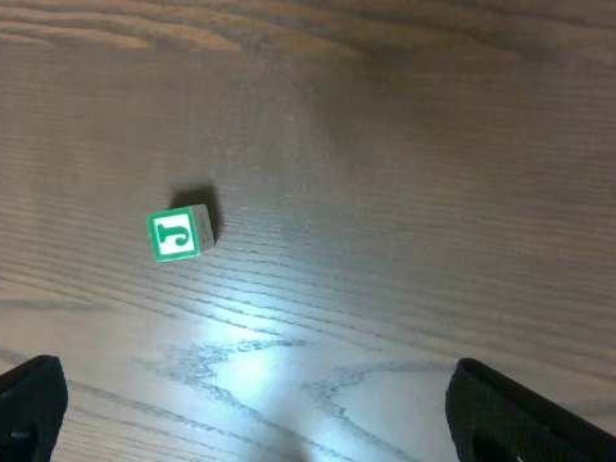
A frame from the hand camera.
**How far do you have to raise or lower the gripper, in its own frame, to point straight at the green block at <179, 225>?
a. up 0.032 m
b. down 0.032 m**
b.

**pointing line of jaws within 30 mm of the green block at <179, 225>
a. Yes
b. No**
b.

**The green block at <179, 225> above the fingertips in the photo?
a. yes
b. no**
a.

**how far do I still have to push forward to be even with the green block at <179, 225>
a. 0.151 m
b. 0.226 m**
a.

